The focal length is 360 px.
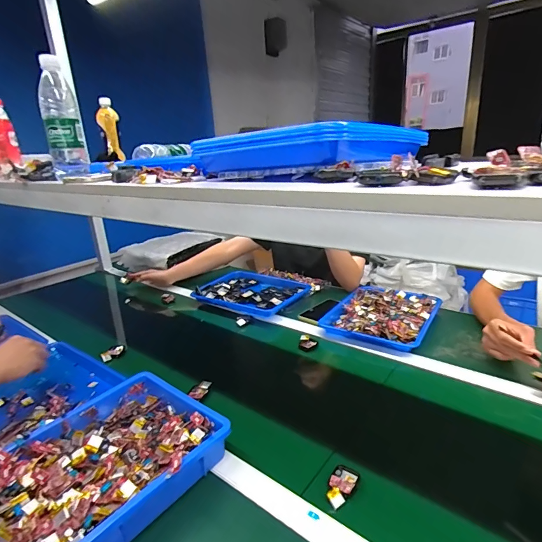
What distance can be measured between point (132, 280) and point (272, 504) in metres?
0.958

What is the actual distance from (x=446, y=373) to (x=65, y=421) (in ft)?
2.346

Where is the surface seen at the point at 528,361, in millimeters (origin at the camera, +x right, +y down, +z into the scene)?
(475, 167, 666)

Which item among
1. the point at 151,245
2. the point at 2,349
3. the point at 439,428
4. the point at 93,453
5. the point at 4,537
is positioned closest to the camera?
the point at 4,537

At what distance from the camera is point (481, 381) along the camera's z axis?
721 mm

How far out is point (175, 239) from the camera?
4.754 ft

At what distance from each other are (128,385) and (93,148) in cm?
115.8

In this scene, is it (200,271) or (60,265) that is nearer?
(200,271)

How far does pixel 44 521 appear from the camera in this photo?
1.456 feet

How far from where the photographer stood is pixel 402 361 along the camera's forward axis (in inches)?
30.97

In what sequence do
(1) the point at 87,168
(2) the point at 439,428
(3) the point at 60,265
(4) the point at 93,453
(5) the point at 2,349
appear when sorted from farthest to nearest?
(3) the point at 60,265
(2) the point at 439,428
(1) the point at 87,168
(5) the point at 2,349
(4) the point at 93,453

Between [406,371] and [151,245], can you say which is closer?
[406,371]

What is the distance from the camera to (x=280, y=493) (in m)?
0.501

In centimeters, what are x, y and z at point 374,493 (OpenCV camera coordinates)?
(14.6, 31.5, 51.0)

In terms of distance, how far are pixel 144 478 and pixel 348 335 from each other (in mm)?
530

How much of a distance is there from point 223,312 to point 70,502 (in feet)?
2.121

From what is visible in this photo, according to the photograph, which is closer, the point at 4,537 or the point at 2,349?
the point at 4,537

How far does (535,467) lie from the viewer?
2.917 feet

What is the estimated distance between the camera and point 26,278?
5.681 ft

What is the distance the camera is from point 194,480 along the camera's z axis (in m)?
0.511

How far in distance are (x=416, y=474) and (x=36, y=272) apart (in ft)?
5.946

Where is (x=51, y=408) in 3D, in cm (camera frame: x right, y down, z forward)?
(-40.8, 25.6, 67.3)

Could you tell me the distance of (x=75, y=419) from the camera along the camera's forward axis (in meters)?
0.585
